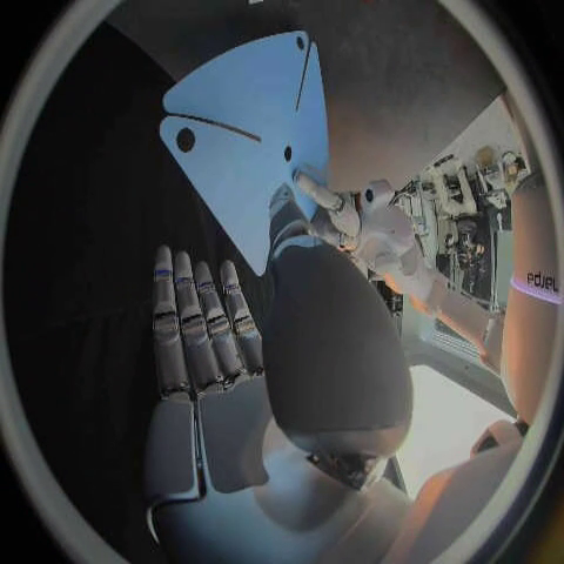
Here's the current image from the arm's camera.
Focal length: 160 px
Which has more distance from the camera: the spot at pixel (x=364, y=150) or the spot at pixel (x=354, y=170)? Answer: spot at pixel (x=354, y=170)
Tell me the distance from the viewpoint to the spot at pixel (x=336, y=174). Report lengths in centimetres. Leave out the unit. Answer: 47.3
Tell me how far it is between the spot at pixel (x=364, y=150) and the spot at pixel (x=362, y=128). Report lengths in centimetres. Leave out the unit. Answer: 8.6
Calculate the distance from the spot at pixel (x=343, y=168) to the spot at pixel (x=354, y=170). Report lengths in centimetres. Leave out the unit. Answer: 4.3
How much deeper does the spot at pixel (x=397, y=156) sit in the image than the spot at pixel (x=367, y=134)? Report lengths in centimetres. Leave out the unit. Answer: 4.9
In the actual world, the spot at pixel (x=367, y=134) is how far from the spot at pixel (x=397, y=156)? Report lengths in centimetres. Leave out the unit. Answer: 14.7
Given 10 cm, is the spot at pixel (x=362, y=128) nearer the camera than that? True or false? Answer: false
